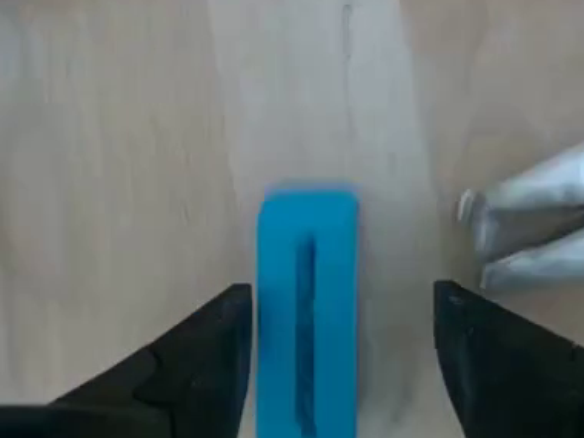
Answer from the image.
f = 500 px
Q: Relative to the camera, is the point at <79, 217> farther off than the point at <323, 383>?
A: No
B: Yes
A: B
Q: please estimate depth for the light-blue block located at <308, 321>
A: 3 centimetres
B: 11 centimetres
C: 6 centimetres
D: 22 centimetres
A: B
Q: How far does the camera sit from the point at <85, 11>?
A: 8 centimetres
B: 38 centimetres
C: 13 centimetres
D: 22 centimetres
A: C
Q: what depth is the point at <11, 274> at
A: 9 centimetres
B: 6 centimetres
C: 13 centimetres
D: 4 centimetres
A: C
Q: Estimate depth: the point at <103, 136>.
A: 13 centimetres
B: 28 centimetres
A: A
